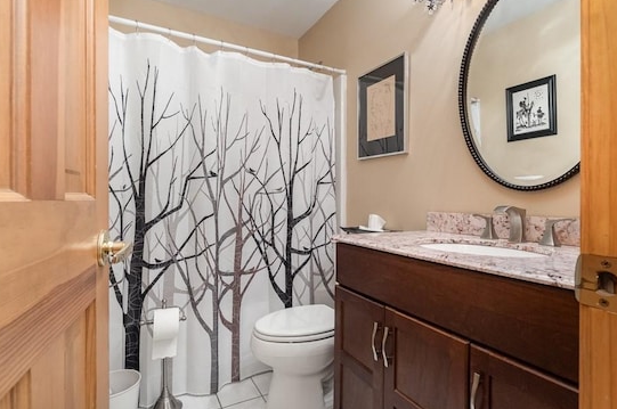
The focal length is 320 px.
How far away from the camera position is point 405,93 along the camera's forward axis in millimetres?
1600

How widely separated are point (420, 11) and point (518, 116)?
77cm

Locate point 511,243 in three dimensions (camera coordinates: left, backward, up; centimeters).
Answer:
(-73, -109, -14)

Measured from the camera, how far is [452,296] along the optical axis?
84 cm

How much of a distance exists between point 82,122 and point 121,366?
4.97ft

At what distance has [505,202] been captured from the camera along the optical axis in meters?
1.18

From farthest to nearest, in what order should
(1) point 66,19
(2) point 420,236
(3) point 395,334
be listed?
(2) point 420,236, (3) point 395,334, (1) point 66,19

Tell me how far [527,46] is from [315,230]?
4.67 feet

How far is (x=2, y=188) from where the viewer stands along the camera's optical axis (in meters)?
0.36

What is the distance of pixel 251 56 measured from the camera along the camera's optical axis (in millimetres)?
2501

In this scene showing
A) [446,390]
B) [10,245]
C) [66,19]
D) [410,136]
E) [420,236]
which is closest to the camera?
[10,245]

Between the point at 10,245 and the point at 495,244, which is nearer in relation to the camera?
the point at 10,245

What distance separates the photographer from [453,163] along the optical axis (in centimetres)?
139

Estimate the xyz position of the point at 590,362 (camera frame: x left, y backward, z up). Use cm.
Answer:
(-34, -37, -19)

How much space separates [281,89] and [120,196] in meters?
1.05

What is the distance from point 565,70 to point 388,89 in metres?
0.85

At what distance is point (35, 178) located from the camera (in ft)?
1.38

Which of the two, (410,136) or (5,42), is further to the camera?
(410,136)

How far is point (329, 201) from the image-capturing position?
6.85 feet

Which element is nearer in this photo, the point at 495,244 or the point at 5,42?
the point at 5,42

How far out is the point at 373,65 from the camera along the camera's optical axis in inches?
72.5

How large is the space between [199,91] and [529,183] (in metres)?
1.61

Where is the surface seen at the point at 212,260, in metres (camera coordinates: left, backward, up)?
(0.52, -1.77, -0.30)
